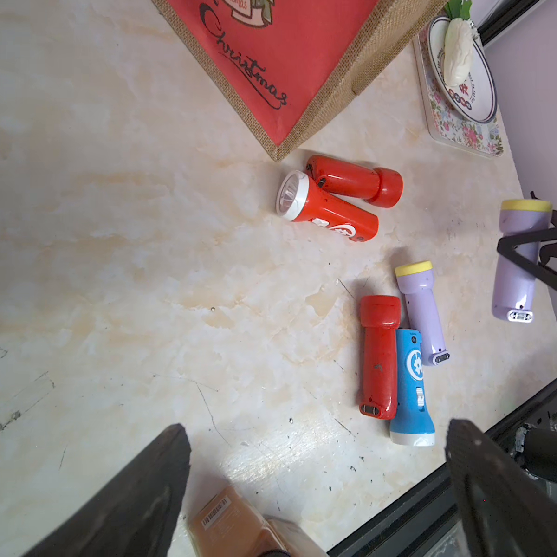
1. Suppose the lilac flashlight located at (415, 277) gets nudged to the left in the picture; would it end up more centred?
yes
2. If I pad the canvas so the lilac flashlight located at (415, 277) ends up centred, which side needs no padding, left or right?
left
